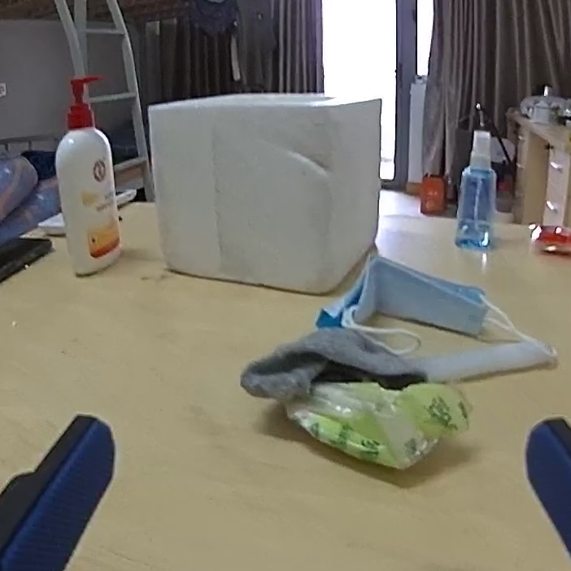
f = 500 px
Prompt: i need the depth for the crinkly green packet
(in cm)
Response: 22.4

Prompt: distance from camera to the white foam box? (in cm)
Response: 40.4

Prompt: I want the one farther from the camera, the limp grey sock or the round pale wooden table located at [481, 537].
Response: limp grey sock

